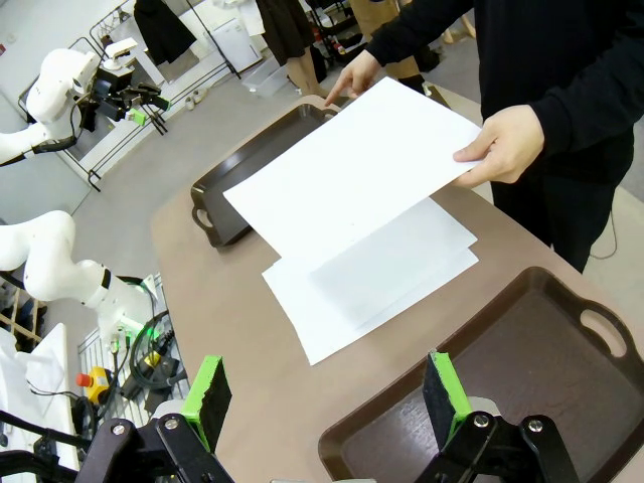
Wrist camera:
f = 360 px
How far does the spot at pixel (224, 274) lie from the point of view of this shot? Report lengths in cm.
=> Maybe 71.5 centimeters.
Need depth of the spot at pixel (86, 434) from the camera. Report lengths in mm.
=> 786 millimeters or so.
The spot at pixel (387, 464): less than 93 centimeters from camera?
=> Yes.
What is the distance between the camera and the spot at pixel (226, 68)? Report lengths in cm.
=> Depth: 404.4 centimeters.
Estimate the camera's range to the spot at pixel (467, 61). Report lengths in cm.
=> Depth: 230.4 centimeters.
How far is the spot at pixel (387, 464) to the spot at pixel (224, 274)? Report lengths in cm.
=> Estimated: 47.7 centimeters.
